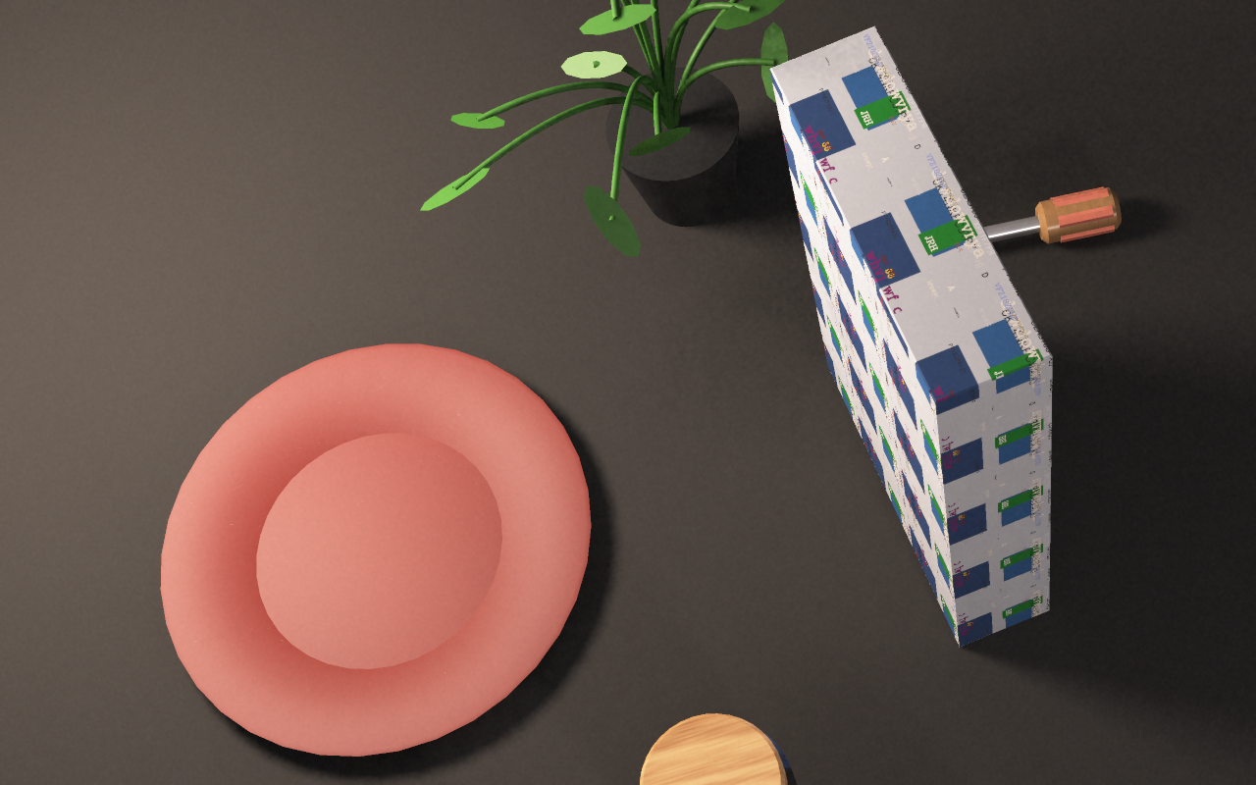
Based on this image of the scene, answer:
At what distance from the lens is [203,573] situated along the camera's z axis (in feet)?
4.005

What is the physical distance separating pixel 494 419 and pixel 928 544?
0.287 m

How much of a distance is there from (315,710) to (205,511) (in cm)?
14.9

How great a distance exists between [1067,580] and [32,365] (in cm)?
65.7

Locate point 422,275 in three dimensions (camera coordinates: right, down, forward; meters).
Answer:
(-0.129, -0.073, 1.301)

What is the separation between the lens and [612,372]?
1.247 metres

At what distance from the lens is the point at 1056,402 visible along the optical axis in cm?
118.7

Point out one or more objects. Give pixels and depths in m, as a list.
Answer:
- screwdriver [1066, 218]: 1.210 m

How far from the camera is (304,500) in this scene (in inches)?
48.80

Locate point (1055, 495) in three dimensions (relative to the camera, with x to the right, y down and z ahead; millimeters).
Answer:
(239, 57, 1162)

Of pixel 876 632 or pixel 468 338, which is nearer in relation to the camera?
pixel 876 632

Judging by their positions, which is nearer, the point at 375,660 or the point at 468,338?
the point at 375,660

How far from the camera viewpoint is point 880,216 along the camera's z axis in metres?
0.912

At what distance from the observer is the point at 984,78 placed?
1294 mm

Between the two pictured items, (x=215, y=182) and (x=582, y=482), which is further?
(x=215, y=182)

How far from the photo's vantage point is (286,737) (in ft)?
3.811

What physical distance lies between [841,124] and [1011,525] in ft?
0.718

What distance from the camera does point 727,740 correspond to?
3.321 ft
